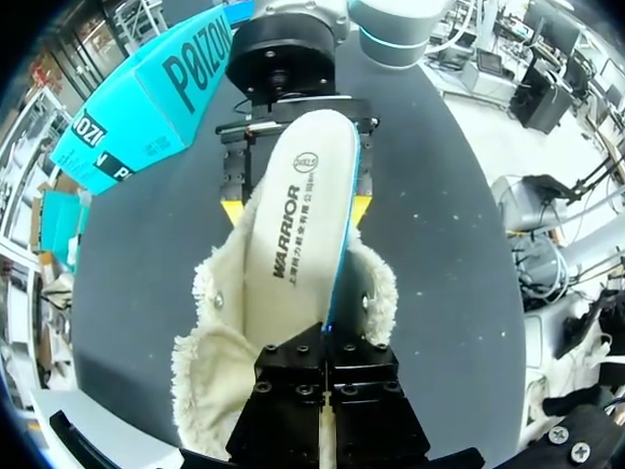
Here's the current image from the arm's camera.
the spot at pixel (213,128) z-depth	28.1 centimeters.
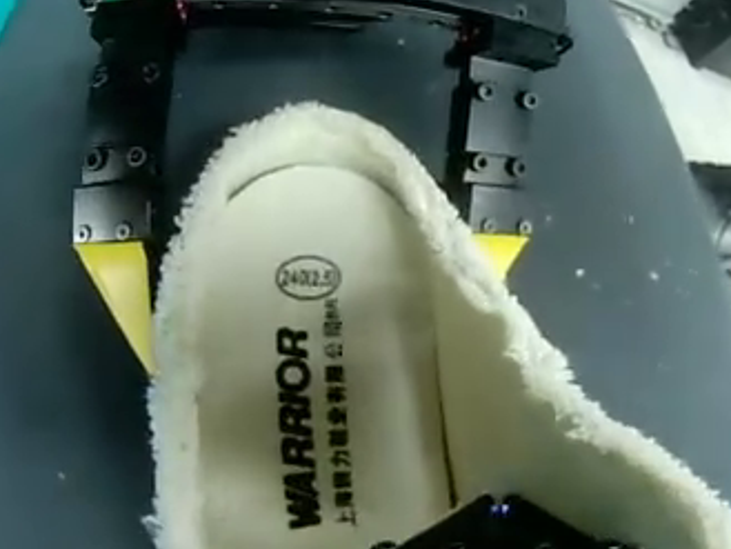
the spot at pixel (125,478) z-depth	12.1 centimeters.
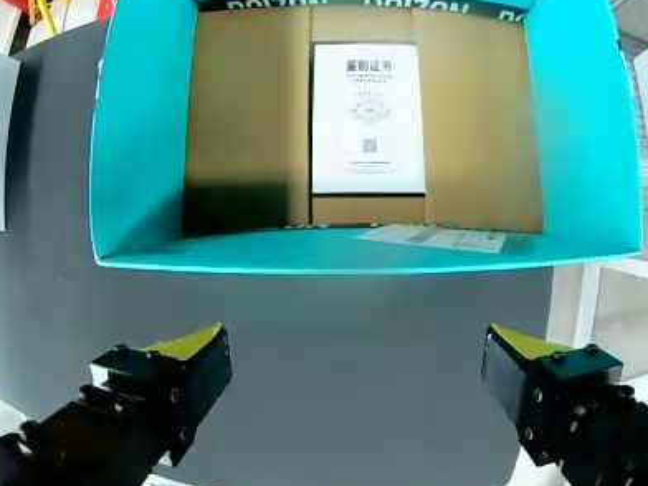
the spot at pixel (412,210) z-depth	33.9 centimeters.
